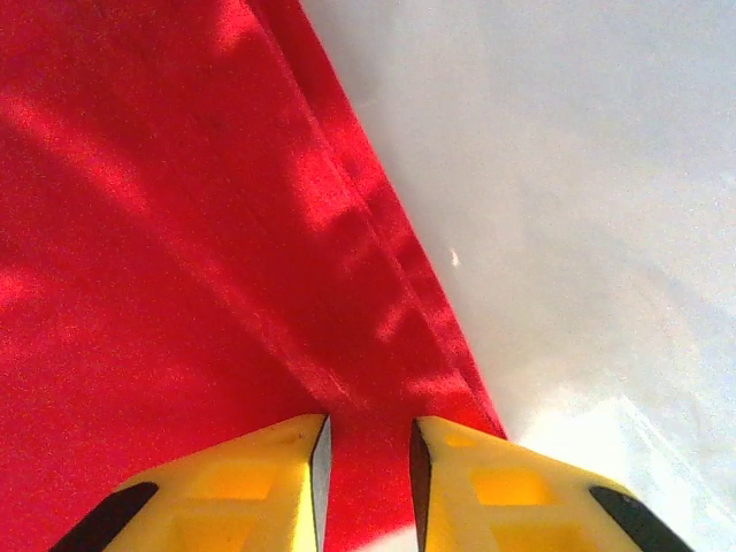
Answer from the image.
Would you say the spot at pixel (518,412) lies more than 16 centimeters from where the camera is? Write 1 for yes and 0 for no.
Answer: 0
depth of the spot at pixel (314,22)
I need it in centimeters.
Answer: Roughly 6.4 centimeters from the viewpoint.
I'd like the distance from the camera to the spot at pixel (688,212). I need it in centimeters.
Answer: It's about 8.9 centimeters away.
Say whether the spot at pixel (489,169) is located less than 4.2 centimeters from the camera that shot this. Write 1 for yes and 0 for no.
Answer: 0
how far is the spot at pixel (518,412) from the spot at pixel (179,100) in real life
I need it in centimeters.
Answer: Straight line: 9.6 centimeters.
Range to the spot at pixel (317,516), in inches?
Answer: 3.1 inches, roughly.
